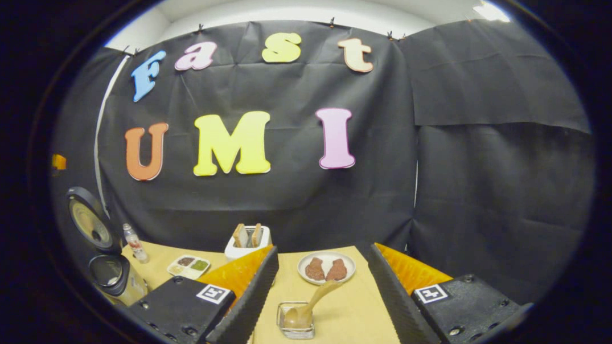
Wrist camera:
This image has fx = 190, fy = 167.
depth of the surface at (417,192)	85.0 cm
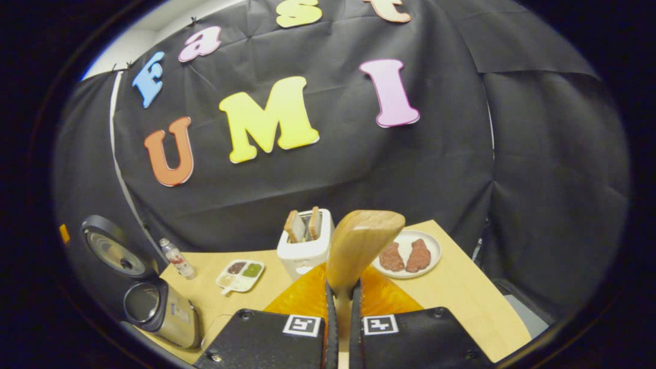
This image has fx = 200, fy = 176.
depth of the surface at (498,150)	59.1 cm
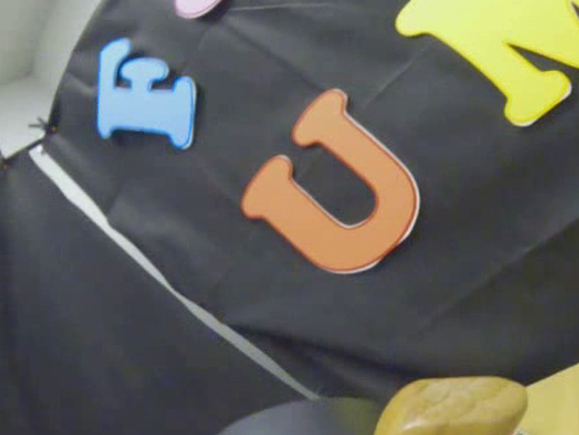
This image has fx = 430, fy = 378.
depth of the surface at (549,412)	47.7 cm
